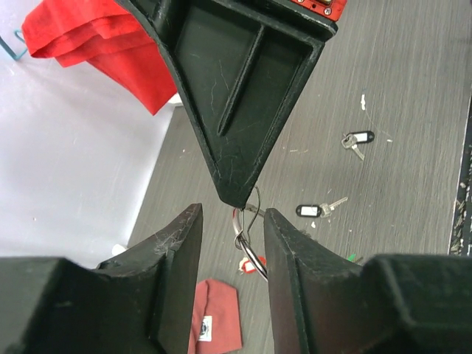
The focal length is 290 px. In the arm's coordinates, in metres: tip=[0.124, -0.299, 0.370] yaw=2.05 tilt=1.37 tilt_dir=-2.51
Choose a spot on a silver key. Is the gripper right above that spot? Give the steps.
Silver key: pixel (349, 141)
Spot straight below the gripper: (383, 276)
Error right in the image: about -0.010 m
Error up in the image: about 0.222 m
Image right, in the arm's axes = (cos(yaw), sin(yaw)) = (cos(2.05), sin(2.05)) = (-0.461, 0.887)
Image up, in the arm's axes = (-sin(yaw), cos(yaw)) = (-0.887, -0.461)
Move = error right * image right + error up * image up = -0.010 * (-0.461, 0.887) + 0.222 * (-0.887, -0.461) = (-0.192, -0.111) m
Goal = tip + move = (0.124, -0.299) + (-0.192, -0.111) = (-0.068, -0.410) m
Length of the move = sqrt((-0.192)^2 + (-0.111)^2) = 0.222 m
Lined up (within 0.02 m)? 0.222 >= 0.02, so no
